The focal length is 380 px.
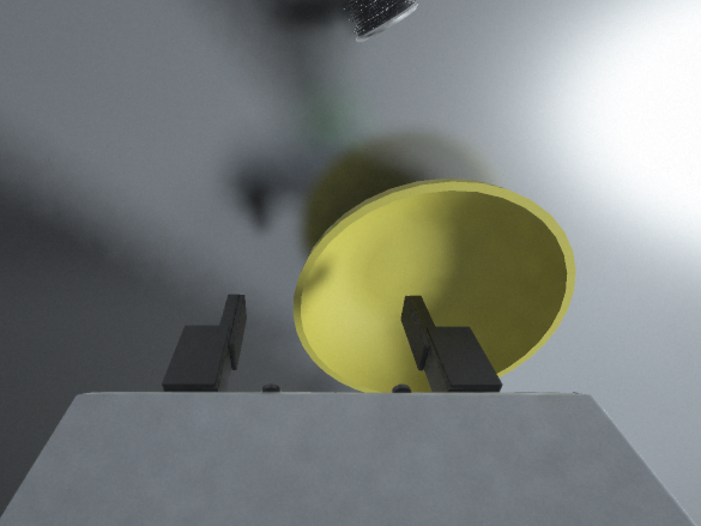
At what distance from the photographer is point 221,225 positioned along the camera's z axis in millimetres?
161

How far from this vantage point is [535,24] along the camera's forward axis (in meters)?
0.133

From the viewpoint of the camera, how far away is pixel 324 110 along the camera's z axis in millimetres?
140

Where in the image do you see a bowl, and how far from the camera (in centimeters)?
(442, 261), 17.7 centimeters

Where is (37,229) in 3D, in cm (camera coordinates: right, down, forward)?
(-14.2, -1.5, 15.4)

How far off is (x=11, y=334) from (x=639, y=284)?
12.72 inches

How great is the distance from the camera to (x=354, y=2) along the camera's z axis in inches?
4.14

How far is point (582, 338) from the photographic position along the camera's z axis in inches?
8.52

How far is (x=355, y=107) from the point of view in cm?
14.1

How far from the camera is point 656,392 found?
0.806ft

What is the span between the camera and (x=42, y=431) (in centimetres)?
23.1

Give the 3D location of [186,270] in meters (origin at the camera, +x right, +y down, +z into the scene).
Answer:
(-0.080, 0.003, 0.172)

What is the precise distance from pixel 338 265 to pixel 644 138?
0.414ft
